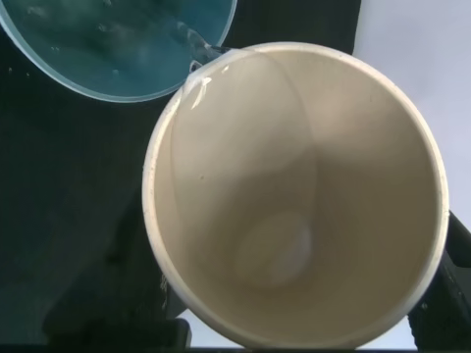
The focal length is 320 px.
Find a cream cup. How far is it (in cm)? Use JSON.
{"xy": [295, 186], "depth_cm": 12.4}
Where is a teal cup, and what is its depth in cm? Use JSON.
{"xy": [114, 44], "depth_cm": 14.7}
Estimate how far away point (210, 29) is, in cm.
12.3
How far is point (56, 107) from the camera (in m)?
0.187
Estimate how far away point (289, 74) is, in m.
0.093
